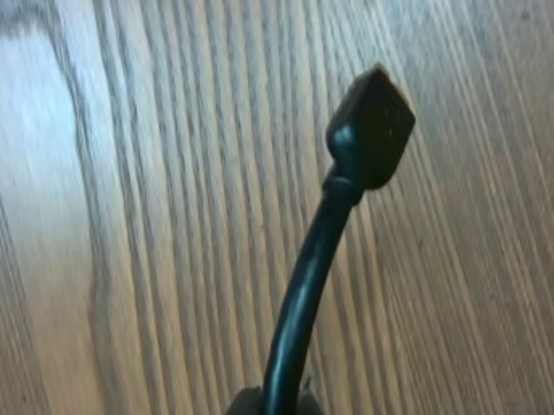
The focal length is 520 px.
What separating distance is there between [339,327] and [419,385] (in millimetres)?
36

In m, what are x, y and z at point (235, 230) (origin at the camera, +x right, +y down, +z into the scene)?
(-0.016, 0.009, 0.205)

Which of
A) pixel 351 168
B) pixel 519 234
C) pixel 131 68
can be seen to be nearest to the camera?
pixel 351 168

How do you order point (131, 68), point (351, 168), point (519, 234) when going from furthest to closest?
point (131, 68), point (519, 234), point (351, 168)

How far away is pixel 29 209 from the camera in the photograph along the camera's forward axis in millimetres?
222

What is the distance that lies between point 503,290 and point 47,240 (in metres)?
0.183

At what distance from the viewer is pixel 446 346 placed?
0.189m

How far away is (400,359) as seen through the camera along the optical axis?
192 millimetres

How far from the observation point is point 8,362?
0.734 feet

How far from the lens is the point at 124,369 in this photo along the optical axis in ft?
0.699

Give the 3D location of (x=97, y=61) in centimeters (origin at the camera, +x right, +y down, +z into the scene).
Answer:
(-7.4, -6.0, 21.7)

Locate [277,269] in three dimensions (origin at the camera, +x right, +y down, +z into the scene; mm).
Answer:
(0, 24, 201)

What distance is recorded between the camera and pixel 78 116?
219 millimetres

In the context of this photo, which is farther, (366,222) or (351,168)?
(366,222)

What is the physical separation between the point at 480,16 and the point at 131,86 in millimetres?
136

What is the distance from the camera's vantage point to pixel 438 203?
7.51 inches

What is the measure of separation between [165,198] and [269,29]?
0.078 metres

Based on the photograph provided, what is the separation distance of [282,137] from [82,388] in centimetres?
13.4

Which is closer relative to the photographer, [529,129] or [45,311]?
[529,129]

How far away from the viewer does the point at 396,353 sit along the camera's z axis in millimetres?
192

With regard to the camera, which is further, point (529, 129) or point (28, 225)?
point (28, 225)

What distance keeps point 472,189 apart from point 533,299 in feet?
0.148

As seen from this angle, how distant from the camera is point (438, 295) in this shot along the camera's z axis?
0.190 metres
